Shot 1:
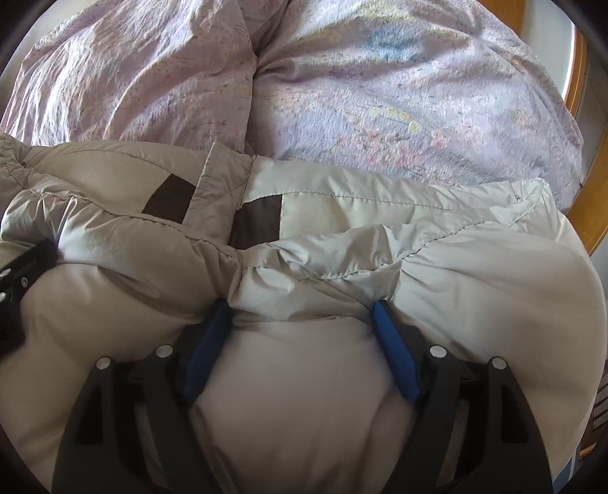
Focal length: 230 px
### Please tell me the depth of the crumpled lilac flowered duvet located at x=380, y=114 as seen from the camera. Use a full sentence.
Along the camera's viewing axis, the crumpled lilac flowered duvet located at x=380, y=114 is 16.3 cm out.

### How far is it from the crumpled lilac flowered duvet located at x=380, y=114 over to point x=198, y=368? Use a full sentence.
The real-world distance between the crumpled lilac flowered duvet located at x=380, y=114 and point x=198, y=368 is approximately 20.6 cm.

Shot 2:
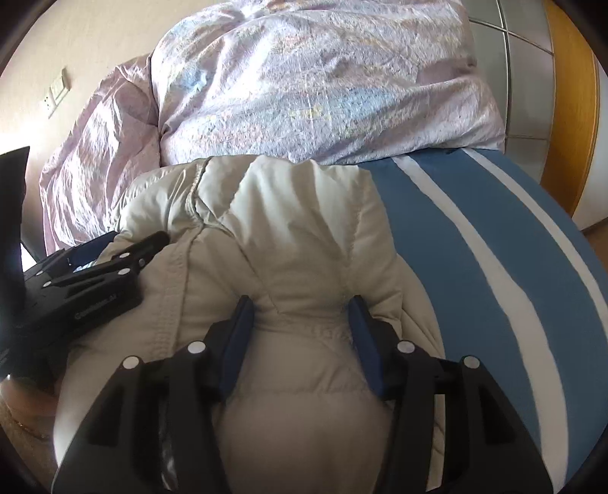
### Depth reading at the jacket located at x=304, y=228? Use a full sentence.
Relative to the camera, the jacket located at x=304, y=228 sits at a depth of 11.7 cm.

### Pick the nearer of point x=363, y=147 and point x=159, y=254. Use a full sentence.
Between point x=363, y=147 and point x=159, y=254, the one closer to the camera is point x=159, y=254.

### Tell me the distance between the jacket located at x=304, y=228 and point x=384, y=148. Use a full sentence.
A straight line from the jacket located at x=304, y=228 to point x=384, y=148 would be 24.2 cm long.

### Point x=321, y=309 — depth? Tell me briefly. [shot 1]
Looking through the camera, point x=321, y=309 is about 10.4 cm away.

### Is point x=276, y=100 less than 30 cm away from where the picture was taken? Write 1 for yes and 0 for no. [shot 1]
1

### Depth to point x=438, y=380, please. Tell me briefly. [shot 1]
The depth of point x=438, y=380 is 5.8 cm.

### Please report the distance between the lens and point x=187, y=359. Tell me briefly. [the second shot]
Point x=187, y=359 lies at roughly 6.5 cm from the camera.

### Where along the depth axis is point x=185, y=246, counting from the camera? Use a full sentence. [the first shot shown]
By my estimate, point x=185, y=246 is 9.0 cm from the camera.

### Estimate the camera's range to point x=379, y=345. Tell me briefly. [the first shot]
Point x=379, y=345 is at a depth of 9.3 cm.

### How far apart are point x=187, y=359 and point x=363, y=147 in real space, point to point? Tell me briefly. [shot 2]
distance from point x=187, y=359 to point x=363, y=147 is roughly 30.5 cm

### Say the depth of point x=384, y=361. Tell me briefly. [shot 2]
Point x=384, y=361 has a depth from the camera of 6.8 cm.

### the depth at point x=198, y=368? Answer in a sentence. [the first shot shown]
The distance from the camera to point x=198, y=368 comes out to 6.6 cm.

